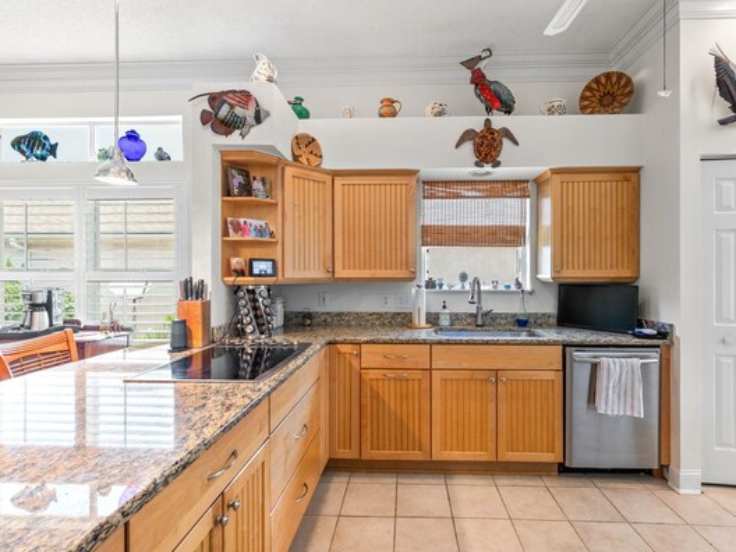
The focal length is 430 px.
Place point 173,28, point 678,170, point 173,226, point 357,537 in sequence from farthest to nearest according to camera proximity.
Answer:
point 173,226 → point 173,28 → point 678,170 → point 357,537

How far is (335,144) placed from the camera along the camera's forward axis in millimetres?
3263

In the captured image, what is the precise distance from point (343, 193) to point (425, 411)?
5.58 feet

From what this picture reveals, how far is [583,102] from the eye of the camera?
10.4 ft

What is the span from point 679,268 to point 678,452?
1.16 meters

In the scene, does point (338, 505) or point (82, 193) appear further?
point (82, 193)

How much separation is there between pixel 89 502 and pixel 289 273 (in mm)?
2224

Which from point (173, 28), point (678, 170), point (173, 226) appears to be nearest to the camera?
point (678, 170)

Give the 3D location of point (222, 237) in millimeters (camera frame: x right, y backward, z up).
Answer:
(-932, -2821, 245)

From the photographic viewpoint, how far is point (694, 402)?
2562 millimetres

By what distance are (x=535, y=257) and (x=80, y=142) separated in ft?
13.3

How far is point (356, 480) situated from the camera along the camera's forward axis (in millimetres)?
2819

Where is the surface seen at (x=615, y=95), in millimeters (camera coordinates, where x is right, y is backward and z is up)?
(1820, -3064, 1324)

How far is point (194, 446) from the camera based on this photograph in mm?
1078

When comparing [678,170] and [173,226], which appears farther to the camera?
[173,226]

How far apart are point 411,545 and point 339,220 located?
2.15 meters

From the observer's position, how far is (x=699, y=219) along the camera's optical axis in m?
2.54

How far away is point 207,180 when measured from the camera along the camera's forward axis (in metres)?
2.74

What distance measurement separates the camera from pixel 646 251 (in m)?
2.92

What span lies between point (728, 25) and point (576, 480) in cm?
303

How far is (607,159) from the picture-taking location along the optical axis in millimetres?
3030

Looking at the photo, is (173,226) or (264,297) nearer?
(264,297)

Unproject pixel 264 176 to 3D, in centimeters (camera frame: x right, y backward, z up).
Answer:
(-71, -300, 68)
